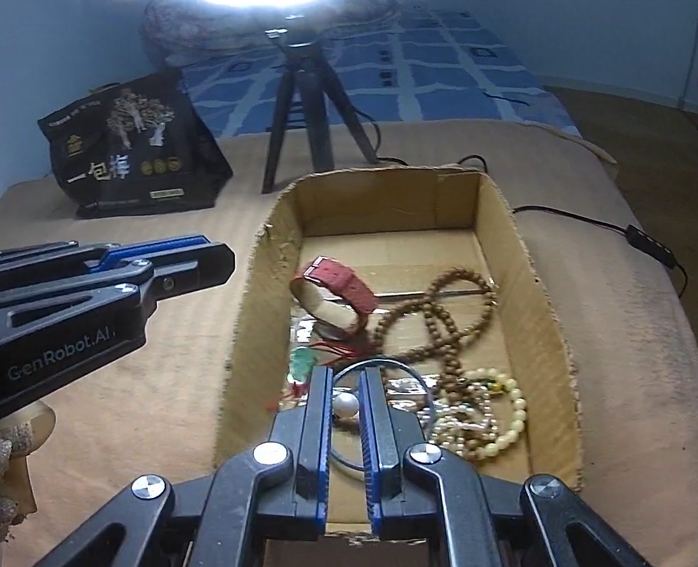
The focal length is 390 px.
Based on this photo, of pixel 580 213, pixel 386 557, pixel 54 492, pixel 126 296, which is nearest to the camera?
pixel 126 296

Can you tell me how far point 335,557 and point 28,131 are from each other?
2.919 feet

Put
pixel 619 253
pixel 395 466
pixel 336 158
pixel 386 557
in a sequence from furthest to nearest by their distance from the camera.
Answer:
pixel 336 158
pixel 619 253
pixel 386 557
pixel 395 466

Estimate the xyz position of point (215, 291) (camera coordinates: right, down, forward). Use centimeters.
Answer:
(-11.5, 0.8, 32.6)

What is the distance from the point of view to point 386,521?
63 millimetres

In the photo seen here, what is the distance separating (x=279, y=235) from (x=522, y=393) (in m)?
0.21

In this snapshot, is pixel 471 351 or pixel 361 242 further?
pixel 361 242

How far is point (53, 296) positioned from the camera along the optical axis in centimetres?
9.1

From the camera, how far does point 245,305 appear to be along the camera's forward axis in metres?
0.23

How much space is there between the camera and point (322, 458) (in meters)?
0.08

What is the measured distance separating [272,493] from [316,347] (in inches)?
8.01

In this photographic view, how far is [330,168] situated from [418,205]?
0.275 feet

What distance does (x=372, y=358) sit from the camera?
0.25 m

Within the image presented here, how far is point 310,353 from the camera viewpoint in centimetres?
26.8

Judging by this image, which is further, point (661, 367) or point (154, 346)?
point (154, 346)

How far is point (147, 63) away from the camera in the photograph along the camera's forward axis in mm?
933

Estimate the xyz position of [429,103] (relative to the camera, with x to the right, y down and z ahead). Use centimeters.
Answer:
(12.7, -28.1, 55.9)

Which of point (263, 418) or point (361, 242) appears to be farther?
point (361, 242)

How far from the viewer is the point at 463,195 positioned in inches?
12.39

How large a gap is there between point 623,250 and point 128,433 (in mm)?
451

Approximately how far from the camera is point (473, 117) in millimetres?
510

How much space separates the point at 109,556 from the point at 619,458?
0.876 feet

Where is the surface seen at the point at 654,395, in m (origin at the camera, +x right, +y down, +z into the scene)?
(0.220, 0.082, 0.211)
